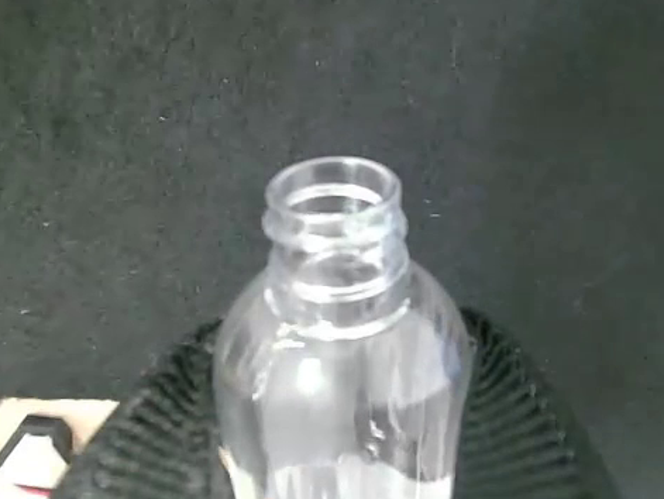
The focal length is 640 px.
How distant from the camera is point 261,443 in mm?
108

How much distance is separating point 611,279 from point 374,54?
11.6cm

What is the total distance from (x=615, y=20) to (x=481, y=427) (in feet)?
0.503

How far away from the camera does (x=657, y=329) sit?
0.761 ft

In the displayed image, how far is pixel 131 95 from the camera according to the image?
20.7cm

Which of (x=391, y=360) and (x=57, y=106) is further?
(x=57, y=106)

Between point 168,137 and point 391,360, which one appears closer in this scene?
point 391,360

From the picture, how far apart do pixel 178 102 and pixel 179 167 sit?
21 mm

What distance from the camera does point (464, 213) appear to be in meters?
0.218

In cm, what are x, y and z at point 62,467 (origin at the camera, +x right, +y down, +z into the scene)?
(-10.2, 8.2, 25.0)

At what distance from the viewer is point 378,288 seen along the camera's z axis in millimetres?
106

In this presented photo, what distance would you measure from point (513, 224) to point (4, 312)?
0.597 feet

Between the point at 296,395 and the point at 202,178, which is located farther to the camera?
the point at 202,178

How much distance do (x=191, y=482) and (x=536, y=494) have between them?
1.86 inches

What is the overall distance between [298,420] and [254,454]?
0.42 inches

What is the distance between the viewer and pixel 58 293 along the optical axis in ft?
0.760

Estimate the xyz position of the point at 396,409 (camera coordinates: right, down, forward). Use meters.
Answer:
(0.011, 0.027, 0.106)

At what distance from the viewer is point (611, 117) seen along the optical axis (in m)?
0.205

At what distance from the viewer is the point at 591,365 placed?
0.781 ft

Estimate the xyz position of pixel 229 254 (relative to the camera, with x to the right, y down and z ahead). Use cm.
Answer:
(-3.6, 0.2, 22.6)

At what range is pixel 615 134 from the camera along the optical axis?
0.680ft
